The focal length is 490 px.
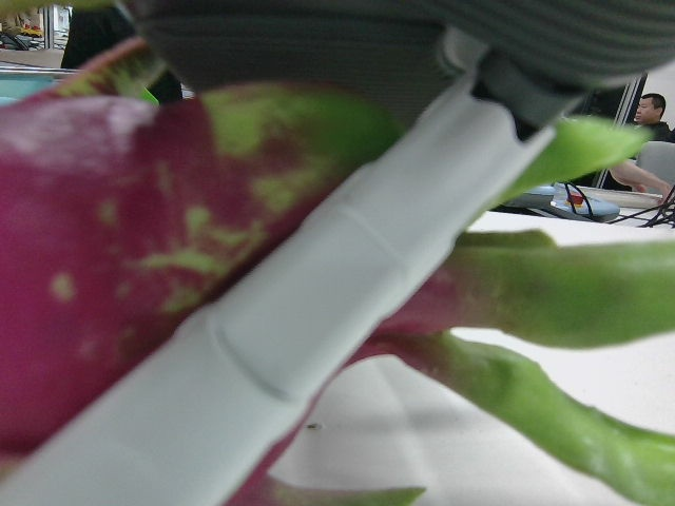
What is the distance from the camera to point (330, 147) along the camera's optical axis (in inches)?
3.22

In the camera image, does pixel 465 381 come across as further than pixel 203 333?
Yes

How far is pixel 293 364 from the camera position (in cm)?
6.3

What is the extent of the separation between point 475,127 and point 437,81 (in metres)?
0.02

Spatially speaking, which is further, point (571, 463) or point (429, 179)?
point (571, 463)

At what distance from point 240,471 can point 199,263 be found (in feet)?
0.10

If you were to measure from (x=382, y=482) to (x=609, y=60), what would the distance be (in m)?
0.14

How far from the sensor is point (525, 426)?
0.320ft

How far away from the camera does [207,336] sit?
0.210 ft

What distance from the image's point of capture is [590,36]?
0.06m

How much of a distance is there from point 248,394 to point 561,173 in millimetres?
97

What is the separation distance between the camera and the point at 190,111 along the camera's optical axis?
0.08 m

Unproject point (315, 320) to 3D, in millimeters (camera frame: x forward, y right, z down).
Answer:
(64, -3, 9)

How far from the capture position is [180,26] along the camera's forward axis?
0.08m

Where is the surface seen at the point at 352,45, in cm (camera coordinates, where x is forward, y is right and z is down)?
(7.9, 0.2, -3.3)

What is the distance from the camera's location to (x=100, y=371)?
7.0 cm

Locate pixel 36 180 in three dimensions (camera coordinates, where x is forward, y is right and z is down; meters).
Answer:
(0.075, -0.047, -0.011)

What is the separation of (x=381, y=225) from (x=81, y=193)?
0.153 feet

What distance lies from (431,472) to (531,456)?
0.04 meters

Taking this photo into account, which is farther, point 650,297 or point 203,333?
point 650,297

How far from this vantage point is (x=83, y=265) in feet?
0.23
